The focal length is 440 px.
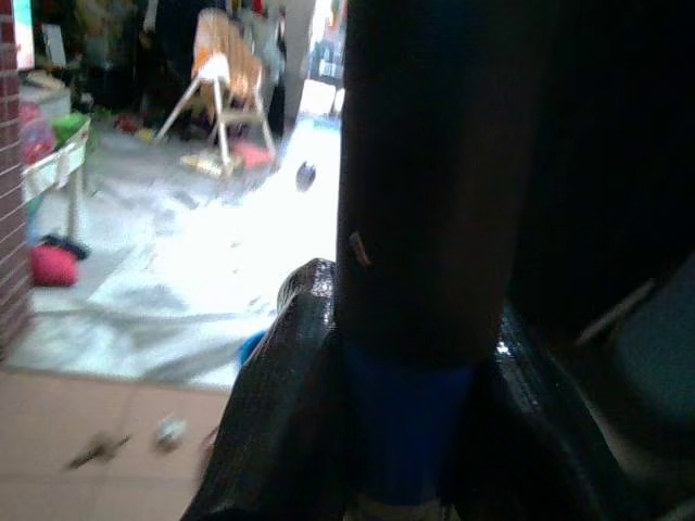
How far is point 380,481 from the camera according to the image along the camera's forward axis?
0.07 m

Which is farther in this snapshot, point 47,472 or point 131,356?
point 131,356

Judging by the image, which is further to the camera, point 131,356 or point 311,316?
point 131,356

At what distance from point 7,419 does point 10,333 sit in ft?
0.71

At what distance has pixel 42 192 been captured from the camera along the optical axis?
118.6 centimetres

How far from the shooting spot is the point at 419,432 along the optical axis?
0.06 m

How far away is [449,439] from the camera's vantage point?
6.4cm

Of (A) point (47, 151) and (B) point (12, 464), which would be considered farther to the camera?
(A) point (47, 151)

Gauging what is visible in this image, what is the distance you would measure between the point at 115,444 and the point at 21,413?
0.22m

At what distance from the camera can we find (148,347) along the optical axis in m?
1.22

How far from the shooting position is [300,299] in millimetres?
72

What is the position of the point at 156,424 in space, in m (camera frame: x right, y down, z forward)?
(-0.447, 0.397, 1.017)

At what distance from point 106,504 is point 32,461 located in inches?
7.23

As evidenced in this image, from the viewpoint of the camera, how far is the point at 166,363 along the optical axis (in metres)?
1.19

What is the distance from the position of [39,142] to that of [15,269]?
35.6 cm

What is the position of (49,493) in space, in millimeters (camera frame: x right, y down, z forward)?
(-584, 466, 853)

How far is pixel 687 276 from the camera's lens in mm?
967

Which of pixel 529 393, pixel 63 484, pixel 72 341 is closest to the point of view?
pixel 529 393

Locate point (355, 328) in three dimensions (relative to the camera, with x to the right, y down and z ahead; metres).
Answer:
(0.001, 0.010, 0.059)

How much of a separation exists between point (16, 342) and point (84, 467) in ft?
1.34

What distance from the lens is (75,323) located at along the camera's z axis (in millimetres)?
1224

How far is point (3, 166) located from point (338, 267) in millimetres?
1153

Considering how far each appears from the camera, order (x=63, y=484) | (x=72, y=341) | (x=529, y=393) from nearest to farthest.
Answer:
(x=529, y=393) < (x=63, y=484) < (x=72, y=341)
